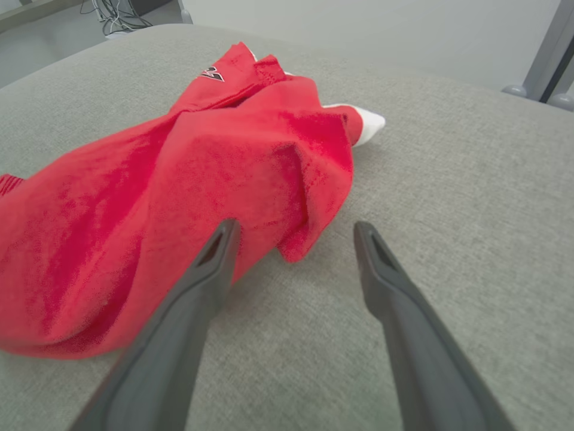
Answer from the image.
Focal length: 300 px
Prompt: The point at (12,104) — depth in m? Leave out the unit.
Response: 0.326

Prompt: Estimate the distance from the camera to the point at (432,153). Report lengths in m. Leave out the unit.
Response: 0.184

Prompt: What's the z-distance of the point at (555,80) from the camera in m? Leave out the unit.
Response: 0.404

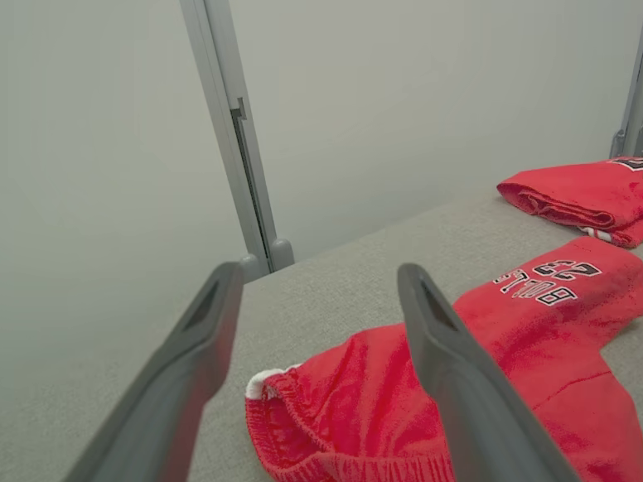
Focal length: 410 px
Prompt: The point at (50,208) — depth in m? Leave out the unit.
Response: 0.539

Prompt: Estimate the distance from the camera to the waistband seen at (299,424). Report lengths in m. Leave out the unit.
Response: 0.217

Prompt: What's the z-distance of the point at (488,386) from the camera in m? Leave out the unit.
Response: 0.067

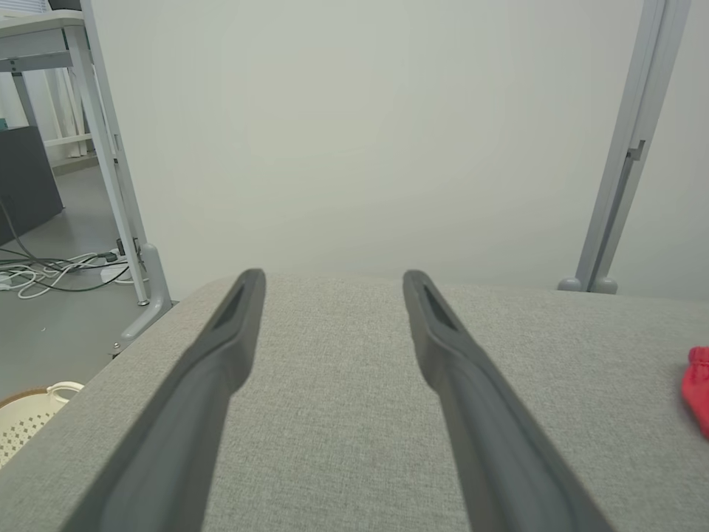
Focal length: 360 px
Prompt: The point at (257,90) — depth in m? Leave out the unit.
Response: 0.654

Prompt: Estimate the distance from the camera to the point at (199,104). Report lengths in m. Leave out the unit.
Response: 0.686

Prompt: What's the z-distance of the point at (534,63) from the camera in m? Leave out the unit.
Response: 0.552

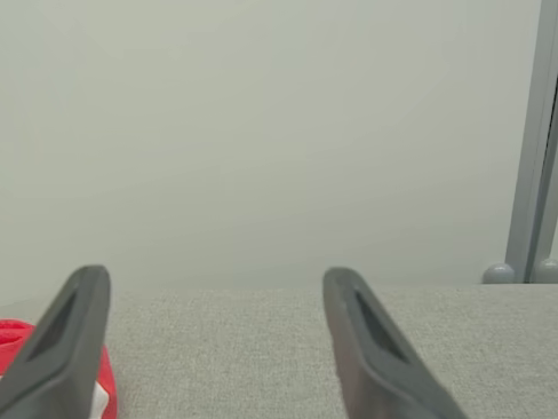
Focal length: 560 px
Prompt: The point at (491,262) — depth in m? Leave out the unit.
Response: 0.765

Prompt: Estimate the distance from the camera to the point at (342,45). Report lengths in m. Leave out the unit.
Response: 0.675

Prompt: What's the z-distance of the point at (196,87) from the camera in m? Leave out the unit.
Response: 0.700

